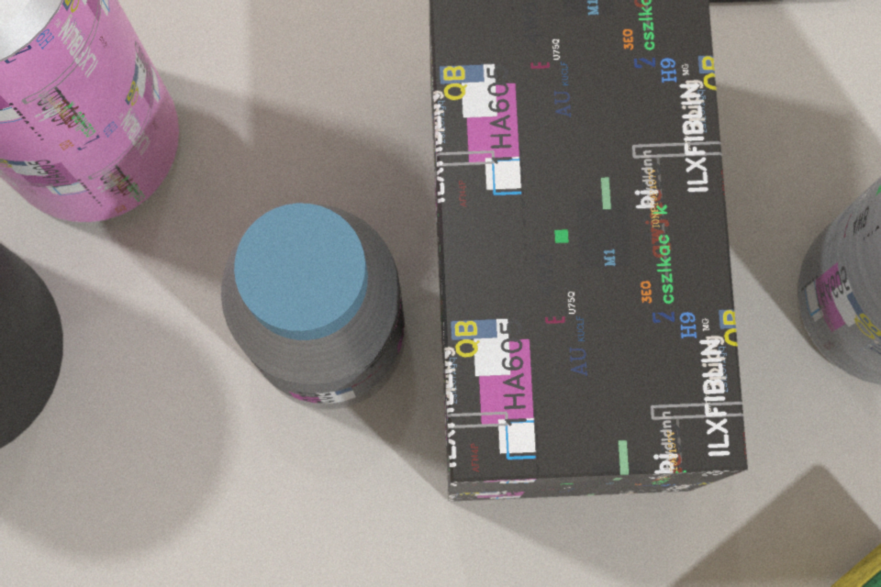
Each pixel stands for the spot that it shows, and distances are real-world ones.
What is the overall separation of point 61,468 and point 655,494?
16.9 cm

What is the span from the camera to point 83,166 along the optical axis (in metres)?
0.38

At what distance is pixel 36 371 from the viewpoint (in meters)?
0.40

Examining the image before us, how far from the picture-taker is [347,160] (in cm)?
43.2

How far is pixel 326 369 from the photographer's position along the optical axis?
1.160ft

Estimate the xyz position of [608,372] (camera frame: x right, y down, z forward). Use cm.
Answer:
(3.9, 1.8, 33.9)

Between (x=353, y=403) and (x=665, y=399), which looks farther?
(x=353, y=403)

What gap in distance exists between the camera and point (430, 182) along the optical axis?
431mm

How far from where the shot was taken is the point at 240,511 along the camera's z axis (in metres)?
0.41

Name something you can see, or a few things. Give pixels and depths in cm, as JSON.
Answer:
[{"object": "bottle", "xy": [316, 304], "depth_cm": 33.2}]

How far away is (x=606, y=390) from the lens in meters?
0.34

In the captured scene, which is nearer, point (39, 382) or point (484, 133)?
point (484, 133)

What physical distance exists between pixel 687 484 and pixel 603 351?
6.2 cm

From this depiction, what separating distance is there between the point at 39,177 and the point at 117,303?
0.06m

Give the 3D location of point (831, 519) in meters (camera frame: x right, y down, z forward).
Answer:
(0.111, 0.064, 0.412)

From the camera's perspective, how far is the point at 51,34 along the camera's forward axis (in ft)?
1.01

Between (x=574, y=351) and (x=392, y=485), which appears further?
(x=392, y=485)

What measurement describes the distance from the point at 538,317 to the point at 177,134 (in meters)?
0.14
